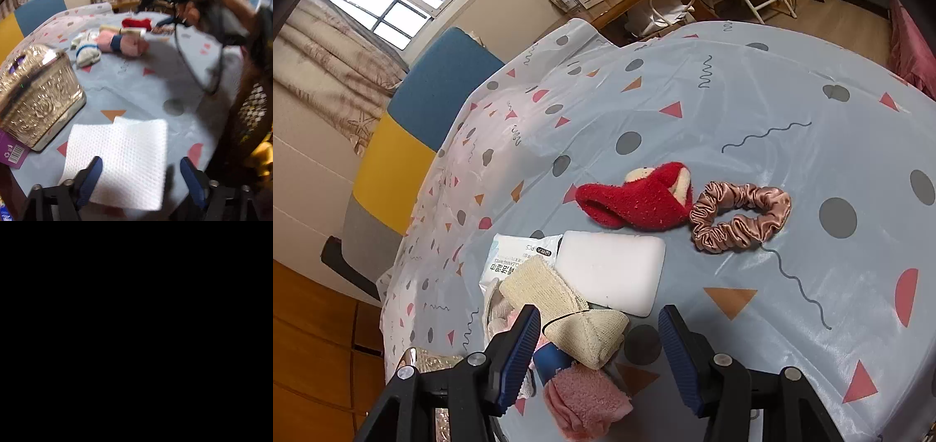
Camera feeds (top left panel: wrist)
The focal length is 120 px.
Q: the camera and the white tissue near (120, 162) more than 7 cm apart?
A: Yes.
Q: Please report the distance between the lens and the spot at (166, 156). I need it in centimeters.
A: 12.9 cm.
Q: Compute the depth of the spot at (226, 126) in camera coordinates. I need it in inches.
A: 5.7 in.
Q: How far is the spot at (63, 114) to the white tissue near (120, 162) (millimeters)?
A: 90 mm.
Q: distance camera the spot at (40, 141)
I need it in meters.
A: 0.115 m.
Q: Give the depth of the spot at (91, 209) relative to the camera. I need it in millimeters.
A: 96 mm.
